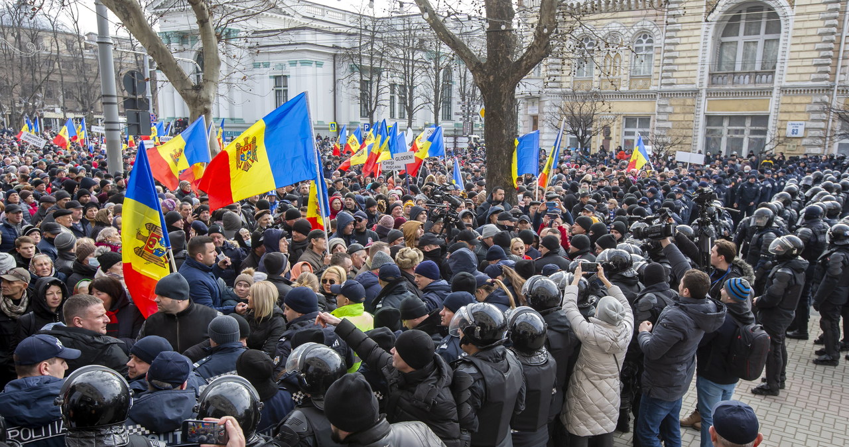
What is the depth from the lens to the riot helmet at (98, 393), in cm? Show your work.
Edge pixels: (56, 400), (132, 400)
Physical size parallel to the image plane ≈ 31.7 cm
Size in the image = 132 − 56 = 76 px
Focal length ≈ 580 px
Depth = focal length × physical size / size in the image = 580 × 31.7 / 76 = 241.9 cm
